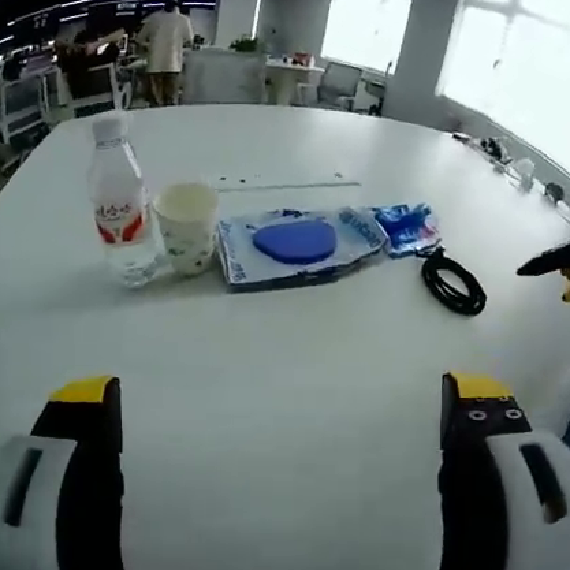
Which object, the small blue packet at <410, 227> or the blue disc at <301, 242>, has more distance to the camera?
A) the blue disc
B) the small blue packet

B

